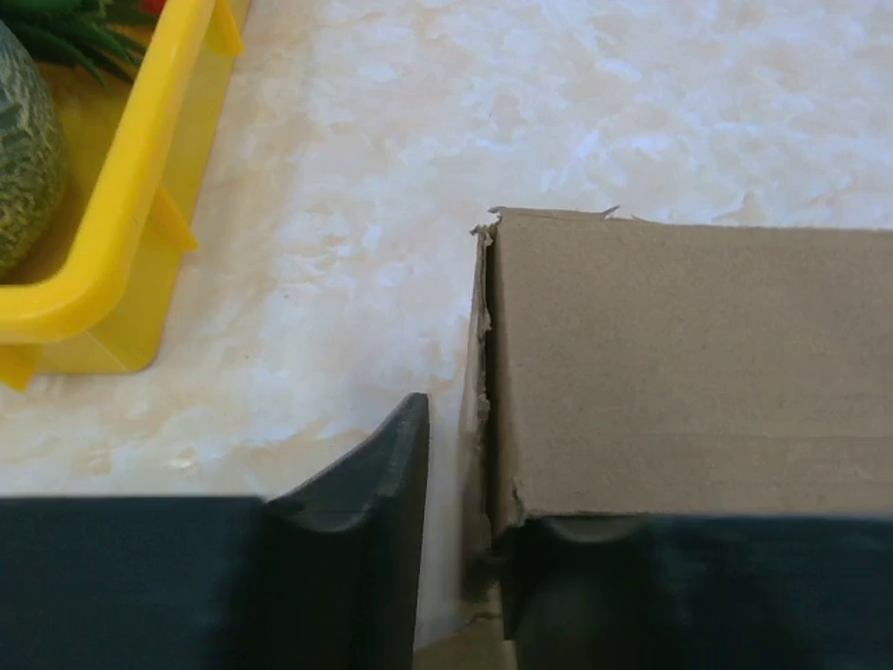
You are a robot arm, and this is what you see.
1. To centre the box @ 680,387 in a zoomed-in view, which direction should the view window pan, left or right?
Right
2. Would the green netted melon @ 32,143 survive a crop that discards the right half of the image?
Yes
